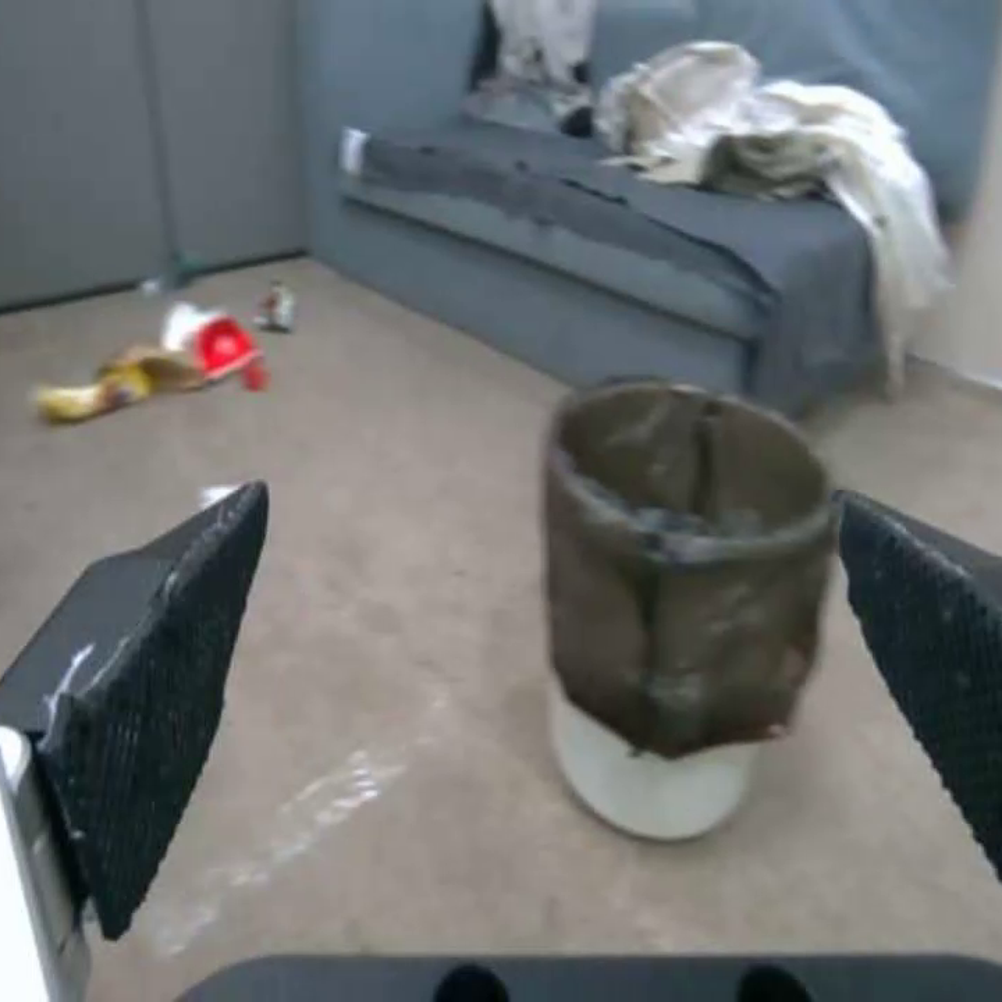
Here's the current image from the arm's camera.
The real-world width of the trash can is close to eight inches.
